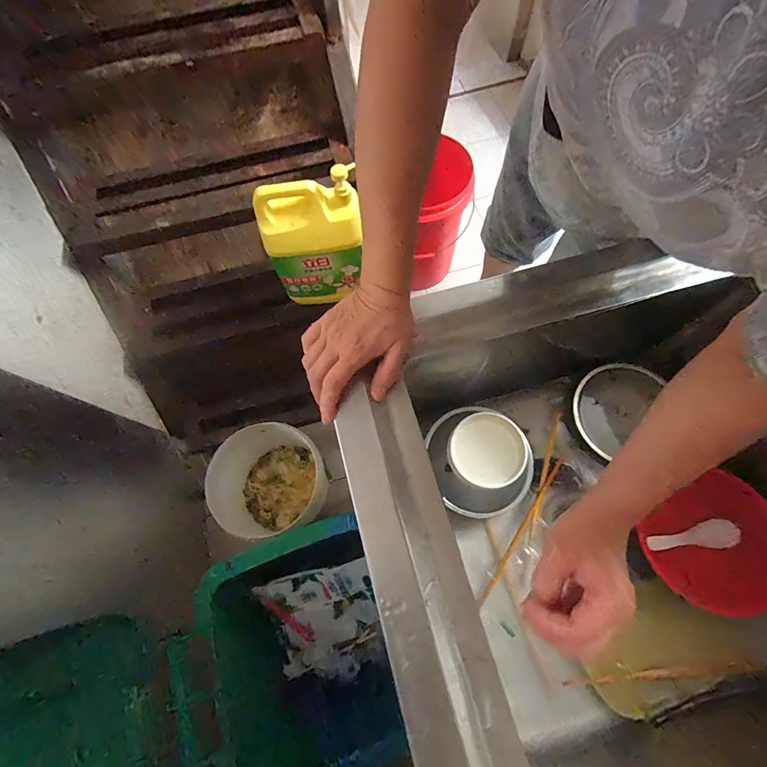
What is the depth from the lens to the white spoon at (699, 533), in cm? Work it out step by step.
Edge pixels: (646, 537), (741, 534)
Physical size across the line of sight ≈ 13.6 cm
Size in pixels = √((741 − 646)² + (537 − 534)²) = 95 px
Focal length ≈ 370 px
Distance = focal length × physical size / size in pixels = 370 × 13.6 / 95 = 53.0 cm
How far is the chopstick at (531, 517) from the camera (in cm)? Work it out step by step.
Edge pixels: (553, 457), (482, 607)
Physical size across the line of sight ≈ 24.6 cm
Size in pixels = √((553 − 482)² + (607 − 457)²) = 166 px
Distance = focal length × physical size / size in pixels = 370 × 24.6 / 166 = 54.8 cm
